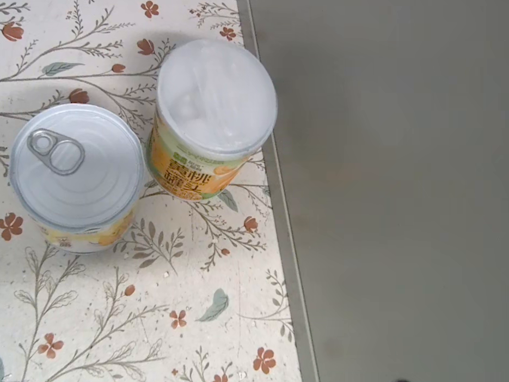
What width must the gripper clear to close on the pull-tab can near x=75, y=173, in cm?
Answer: 7.6
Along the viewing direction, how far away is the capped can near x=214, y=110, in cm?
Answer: 21.7
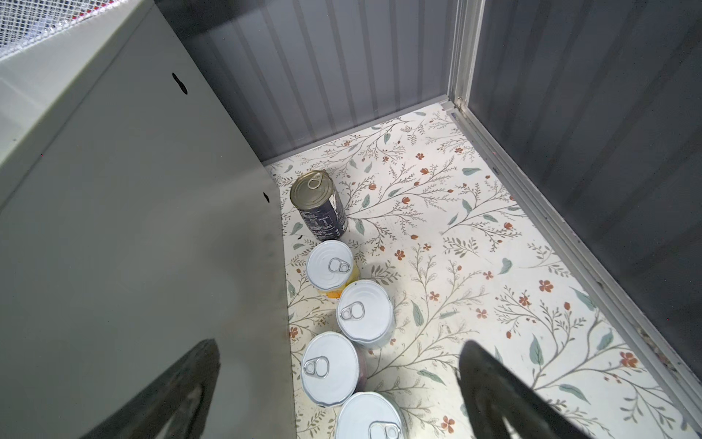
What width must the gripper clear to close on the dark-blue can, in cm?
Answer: 6.9
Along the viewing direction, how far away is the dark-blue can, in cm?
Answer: 39.0
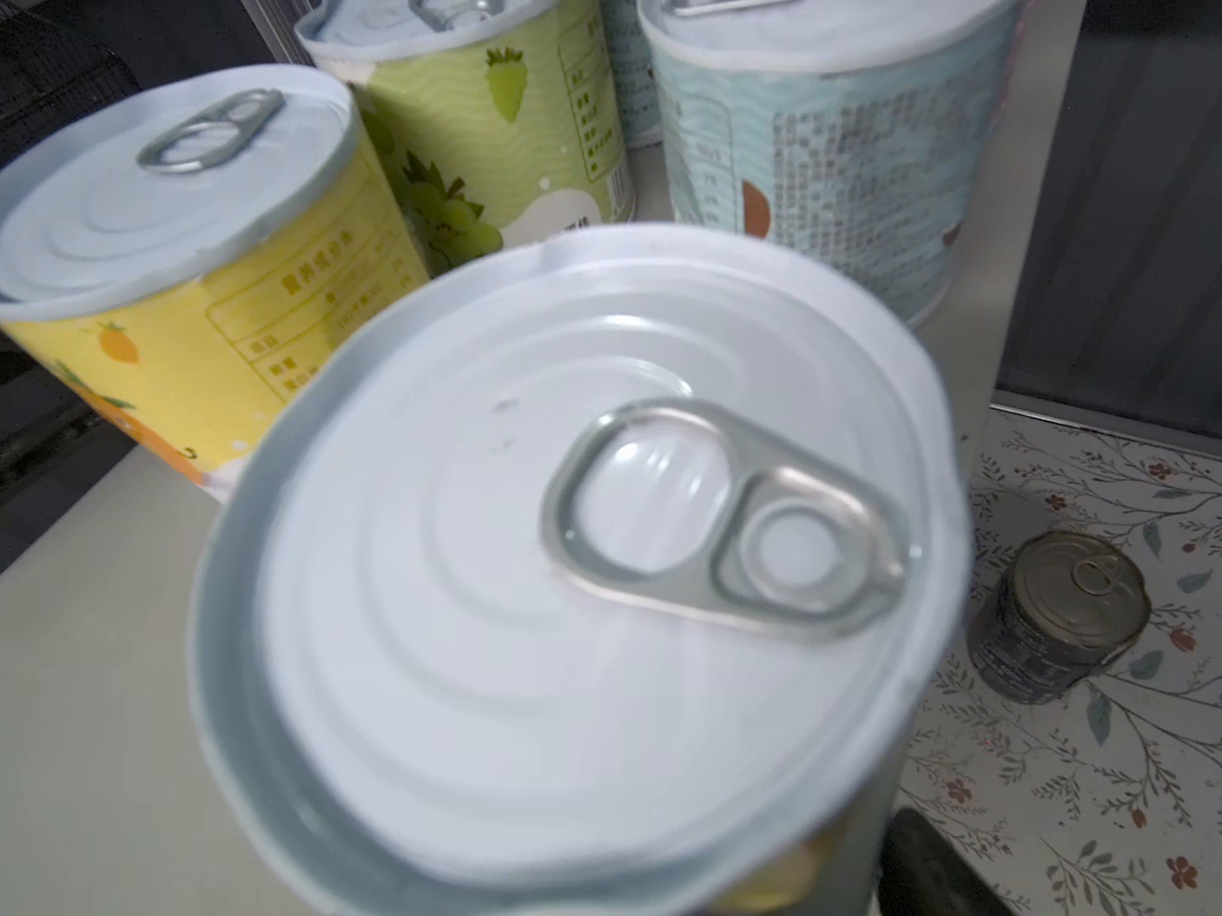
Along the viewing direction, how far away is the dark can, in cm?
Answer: 34.6
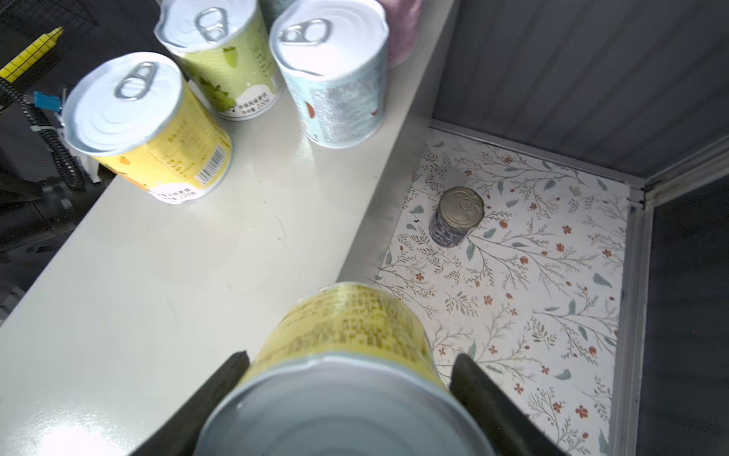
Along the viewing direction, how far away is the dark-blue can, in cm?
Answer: 42.6
